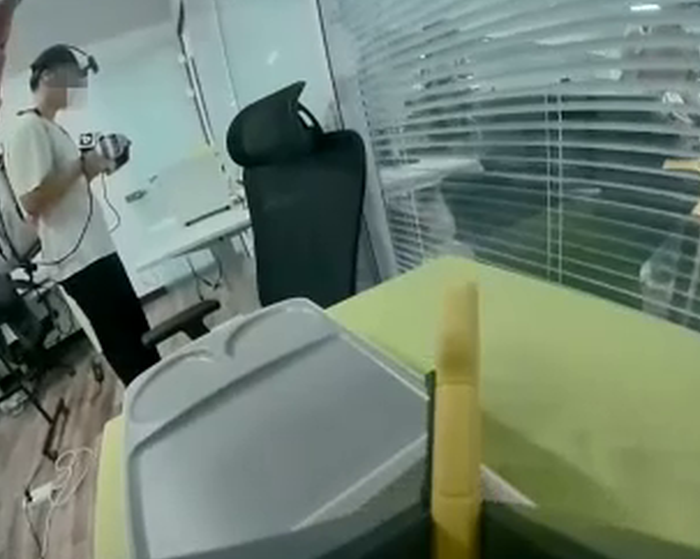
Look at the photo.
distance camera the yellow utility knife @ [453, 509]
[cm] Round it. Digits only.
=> 9
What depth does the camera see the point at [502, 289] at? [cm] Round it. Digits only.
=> 44
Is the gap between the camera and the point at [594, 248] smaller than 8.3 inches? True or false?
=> False
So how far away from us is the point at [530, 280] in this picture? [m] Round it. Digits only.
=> 0.44
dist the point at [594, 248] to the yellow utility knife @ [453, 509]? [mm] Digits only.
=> 419
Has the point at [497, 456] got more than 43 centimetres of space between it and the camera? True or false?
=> False
